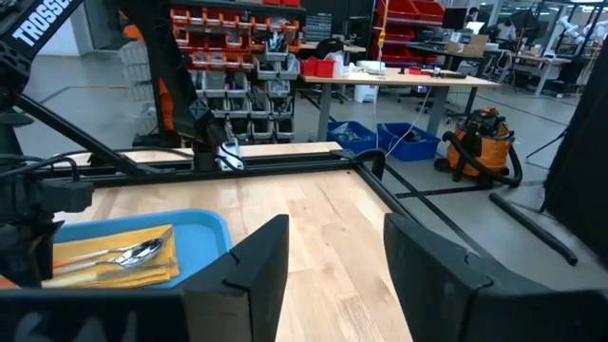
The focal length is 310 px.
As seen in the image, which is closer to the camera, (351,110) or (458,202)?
(458,202)

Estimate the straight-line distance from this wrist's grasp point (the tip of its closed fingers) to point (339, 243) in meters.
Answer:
0.430

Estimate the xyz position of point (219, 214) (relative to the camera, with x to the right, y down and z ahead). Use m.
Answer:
(-0.160, 0.078, 0.577)

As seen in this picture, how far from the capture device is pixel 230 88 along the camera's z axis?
7.015 feet

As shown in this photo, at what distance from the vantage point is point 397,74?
2.645m

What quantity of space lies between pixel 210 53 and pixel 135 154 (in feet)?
5.179

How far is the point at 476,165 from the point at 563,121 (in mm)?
2993

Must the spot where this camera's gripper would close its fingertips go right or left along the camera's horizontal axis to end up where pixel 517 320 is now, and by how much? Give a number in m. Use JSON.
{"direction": "right", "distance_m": 0.023}

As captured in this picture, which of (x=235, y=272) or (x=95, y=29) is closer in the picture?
(x=235, y=272)

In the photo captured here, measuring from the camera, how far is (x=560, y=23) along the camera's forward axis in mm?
5001

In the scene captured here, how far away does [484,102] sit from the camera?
464.2 centimetres

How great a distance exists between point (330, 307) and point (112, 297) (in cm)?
41.0

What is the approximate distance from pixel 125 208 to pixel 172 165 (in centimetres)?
15.9

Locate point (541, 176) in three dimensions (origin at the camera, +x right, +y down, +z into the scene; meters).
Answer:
(2.145, 0.031, 2.767)

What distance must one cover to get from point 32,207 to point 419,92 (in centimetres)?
491.5

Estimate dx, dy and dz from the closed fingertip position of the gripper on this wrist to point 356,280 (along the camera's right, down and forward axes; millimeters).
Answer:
(66, 141, 343)

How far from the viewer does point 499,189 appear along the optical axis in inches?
97.84

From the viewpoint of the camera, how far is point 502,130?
238.4cm

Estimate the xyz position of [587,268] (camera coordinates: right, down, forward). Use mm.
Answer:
(1609, 544, 1736)

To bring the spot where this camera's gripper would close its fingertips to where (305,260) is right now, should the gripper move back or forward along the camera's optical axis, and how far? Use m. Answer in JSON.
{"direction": "forward", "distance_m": 0.373}

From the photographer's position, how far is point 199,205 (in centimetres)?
59.4

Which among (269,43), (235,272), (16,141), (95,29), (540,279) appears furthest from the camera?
(95,29)

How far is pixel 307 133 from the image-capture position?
9.988 feet

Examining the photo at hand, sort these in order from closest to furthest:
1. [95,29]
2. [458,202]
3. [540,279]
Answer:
[540,279], [458,202], [95,29]

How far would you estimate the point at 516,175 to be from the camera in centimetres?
260.4

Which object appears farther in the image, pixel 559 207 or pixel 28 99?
pixel 559 207

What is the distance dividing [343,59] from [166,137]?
152.0 centimetres
